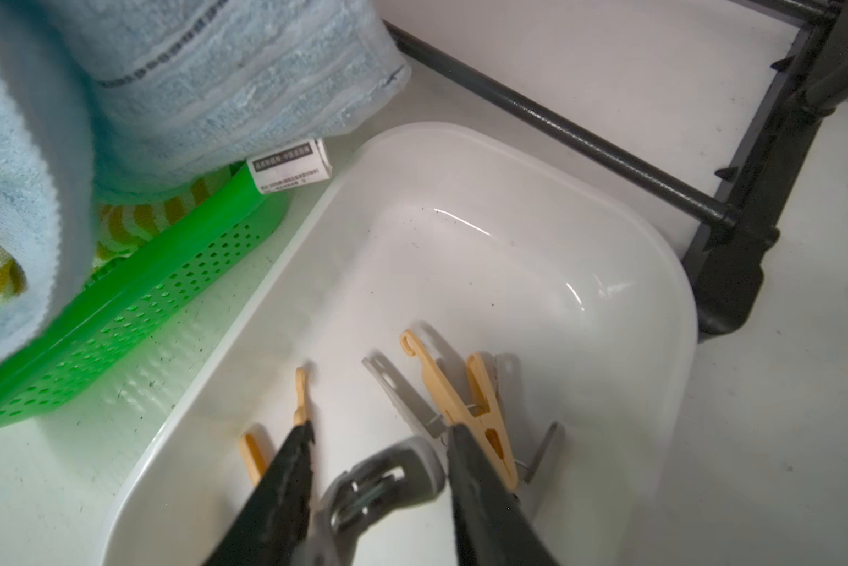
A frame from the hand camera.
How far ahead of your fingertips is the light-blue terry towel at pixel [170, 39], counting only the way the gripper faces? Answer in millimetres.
47 mm
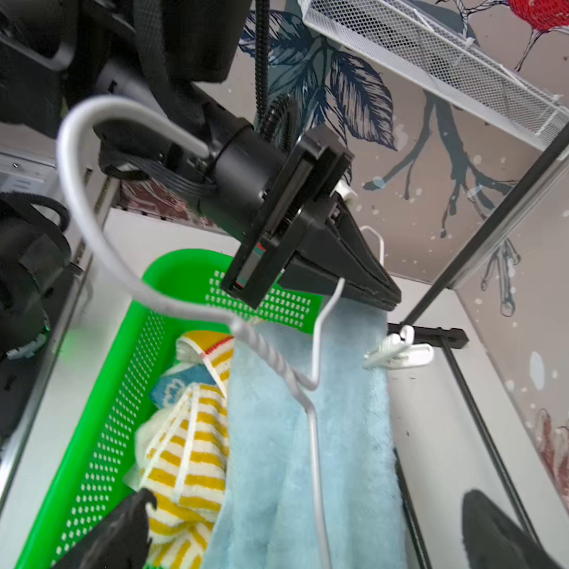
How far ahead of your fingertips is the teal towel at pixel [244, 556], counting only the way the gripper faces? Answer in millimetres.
96 mm
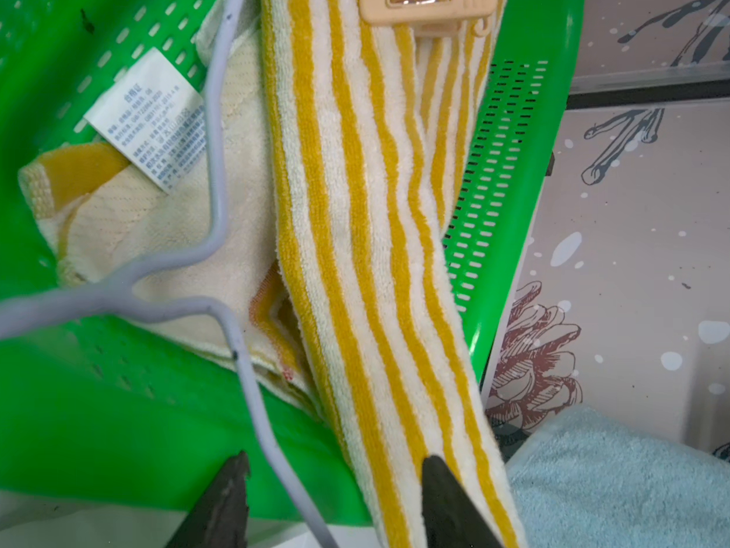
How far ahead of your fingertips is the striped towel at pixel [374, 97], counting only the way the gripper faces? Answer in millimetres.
114 mm
